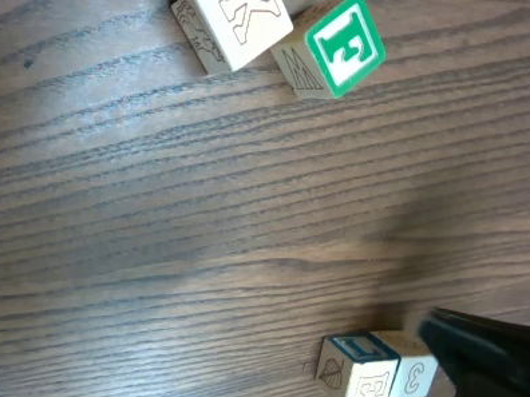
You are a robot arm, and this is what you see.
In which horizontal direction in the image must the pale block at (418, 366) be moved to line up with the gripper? left
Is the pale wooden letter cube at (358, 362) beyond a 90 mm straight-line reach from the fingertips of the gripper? yes
